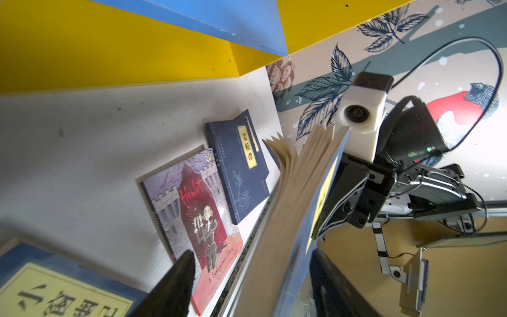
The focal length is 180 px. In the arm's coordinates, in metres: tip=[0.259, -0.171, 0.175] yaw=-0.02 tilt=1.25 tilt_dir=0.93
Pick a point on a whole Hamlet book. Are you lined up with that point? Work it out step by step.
Whole Hamlet book: at (183, 192)
Going straight down, the gripper lands at: (98, 251)
Error right in the image: about 0.082 m
Error up in the image: about 0.067 m
Image right, in the arm's axes = (cos(yaw), sin(yaw)) = (cos(-0.02), sin(-0.02)) = (1.000, -0.020)
Image up, in the arm's axes = (-sin(yaw), cos(yaw)) = (0.020, 1.000)
Move = error right * image right + error up * image up = 0.082 * (1.000, -0.020) + 0.067 * (0.020, 1.000) = (0.083, 0.065) m
Target = tip + move = (0.259, -0.171) + (0.083, 0.065) = (0.342, -0.106) m
Distance to move = sqrt(0.083^2 + 0.065^2) = 0.105 m
Lined up (within 0.02 m)? 0.105 >= 0.02, so no
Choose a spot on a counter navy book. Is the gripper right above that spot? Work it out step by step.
Counter navy book: at (240, 162)
Going straight down, the gripper lands at: (98, 251)
Error right in the image: about 0.206 m
Error up in the image: about 0.150 m
Image right, in the arm's axes = (cos(yaw), sin(yaw)) = (cos(-0.02), sin(-0.02)) = (1.000, -0.020)
Image up, in the arm's axes = (-sin(yaw), cos(yaw)) = (0.020, 1.000)
Move = error right * image right + error up * image up = 0.206 * (1.000, -0.020) + 0.150 * (0.020, 1.000) = (0.209, 0.146) m
Target = tip + move = (0.259, -0.171) + (0.209, 0.146) = (0.468, -0.025) m
Distance to move = sqrt(0.209^2 + 0.146^2) = 0.255 m
Lined up (within 0.02 m)? 0.255 >= 0.02, so no
